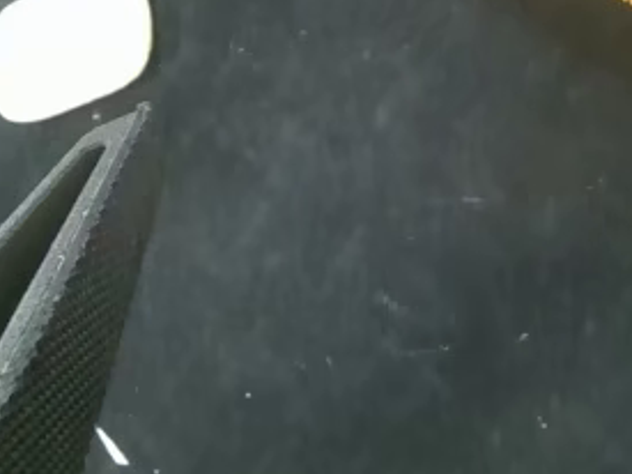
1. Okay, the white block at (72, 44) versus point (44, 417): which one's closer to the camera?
point (44, 417)
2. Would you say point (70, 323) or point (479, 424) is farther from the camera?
point (479, 424)
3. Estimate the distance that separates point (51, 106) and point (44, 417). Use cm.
31.1
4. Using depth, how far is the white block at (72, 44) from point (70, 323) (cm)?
31.0
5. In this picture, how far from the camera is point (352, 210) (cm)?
29.6
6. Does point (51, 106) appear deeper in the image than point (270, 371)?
Yes.
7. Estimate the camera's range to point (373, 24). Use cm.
30.6
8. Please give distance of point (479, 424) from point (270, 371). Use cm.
8.5
